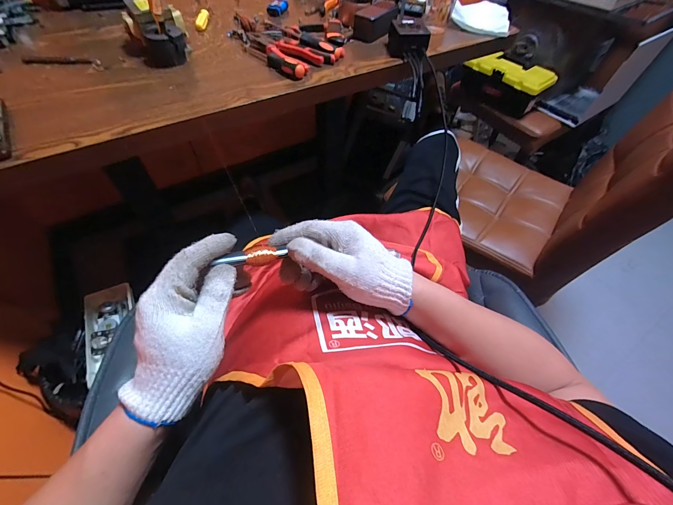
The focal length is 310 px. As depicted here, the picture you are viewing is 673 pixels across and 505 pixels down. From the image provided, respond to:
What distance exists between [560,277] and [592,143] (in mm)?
1103

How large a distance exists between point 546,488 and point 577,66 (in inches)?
55.10

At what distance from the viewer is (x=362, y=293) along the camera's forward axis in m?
0.310

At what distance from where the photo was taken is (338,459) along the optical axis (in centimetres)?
16.0

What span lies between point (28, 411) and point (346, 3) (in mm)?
1153

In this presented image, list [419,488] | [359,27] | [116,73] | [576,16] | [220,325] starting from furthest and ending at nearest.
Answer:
1. [576,16]
2. [359,27]
3. [116,73]
4. [220,325]
5. [419,488]

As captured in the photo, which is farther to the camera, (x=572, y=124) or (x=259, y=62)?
(x=572, y=124)

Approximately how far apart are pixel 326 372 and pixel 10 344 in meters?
1.001

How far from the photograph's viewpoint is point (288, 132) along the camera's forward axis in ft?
3.845

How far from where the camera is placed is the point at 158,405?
25.3 centimetres

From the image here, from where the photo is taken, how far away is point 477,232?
0.791 metres

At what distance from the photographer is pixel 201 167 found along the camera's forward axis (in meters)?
1.245

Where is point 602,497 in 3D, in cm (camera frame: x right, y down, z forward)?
(15.2, 14.0, 17.5)

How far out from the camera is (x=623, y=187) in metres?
0.539

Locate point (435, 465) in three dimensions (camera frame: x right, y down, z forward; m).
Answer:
(0.060, 0.128, 0.184)

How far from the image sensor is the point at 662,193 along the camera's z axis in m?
0.473

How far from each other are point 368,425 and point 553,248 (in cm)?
66.9

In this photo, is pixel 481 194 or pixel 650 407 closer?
pixel 481 194

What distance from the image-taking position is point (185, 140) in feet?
3.775

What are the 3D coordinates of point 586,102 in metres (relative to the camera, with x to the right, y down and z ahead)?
(0.903, -0.544, 1.104)

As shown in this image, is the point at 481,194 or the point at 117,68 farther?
the point at 481,194

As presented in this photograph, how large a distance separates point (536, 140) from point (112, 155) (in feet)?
4.297

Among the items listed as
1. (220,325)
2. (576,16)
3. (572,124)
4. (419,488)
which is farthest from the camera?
(572,124)
